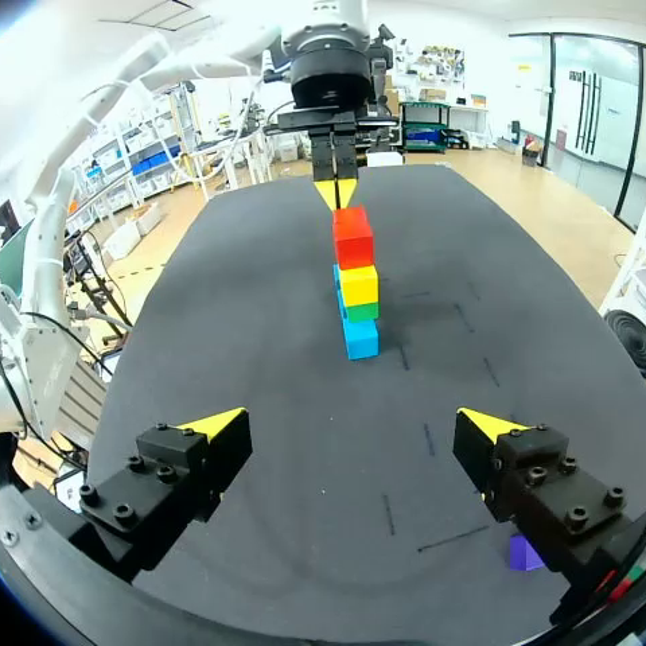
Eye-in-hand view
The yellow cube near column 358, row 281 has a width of 3 centimeters.
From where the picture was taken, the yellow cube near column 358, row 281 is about 23 centimeters away.
